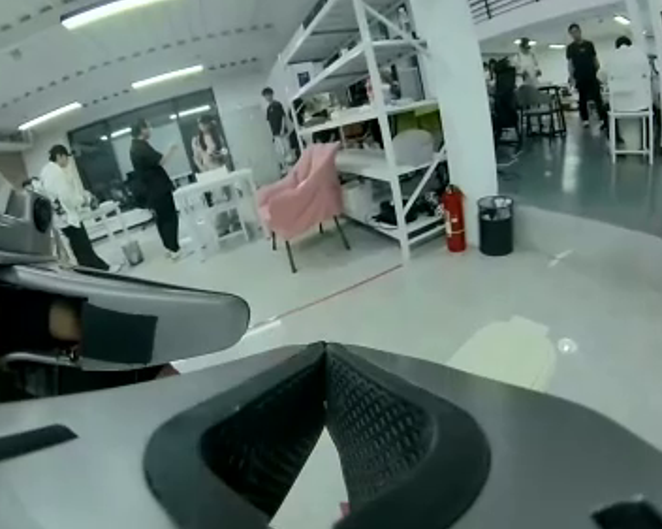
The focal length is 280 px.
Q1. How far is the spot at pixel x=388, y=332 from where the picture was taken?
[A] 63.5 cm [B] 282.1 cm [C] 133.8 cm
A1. C

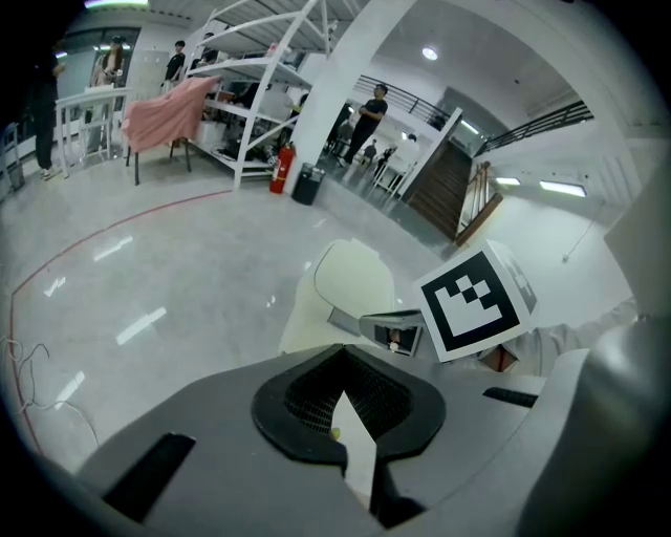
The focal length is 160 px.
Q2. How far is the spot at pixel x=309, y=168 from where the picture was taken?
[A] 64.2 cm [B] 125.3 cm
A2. B

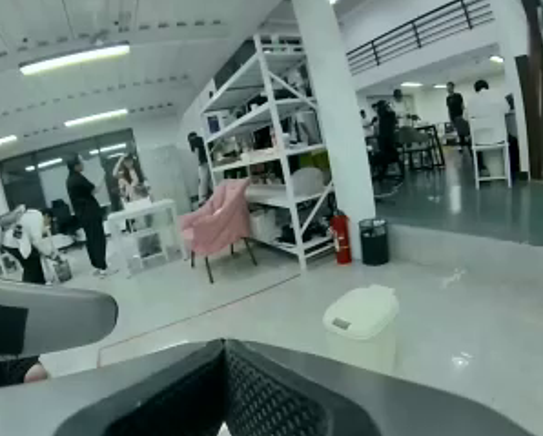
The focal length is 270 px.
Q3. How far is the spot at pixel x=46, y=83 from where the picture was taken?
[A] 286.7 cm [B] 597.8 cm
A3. A

